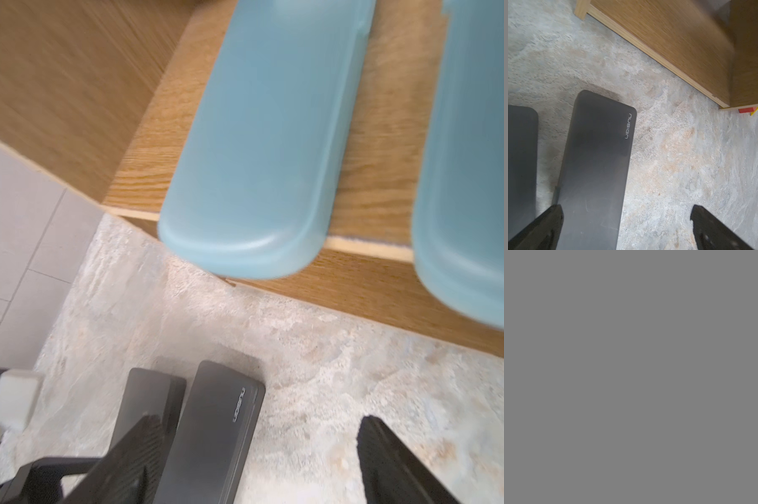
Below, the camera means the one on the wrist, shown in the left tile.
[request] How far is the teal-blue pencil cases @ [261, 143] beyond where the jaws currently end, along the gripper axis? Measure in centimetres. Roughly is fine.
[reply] 6 centimeters.
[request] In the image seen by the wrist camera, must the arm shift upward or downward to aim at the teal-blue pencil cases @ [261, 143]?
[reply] Up.
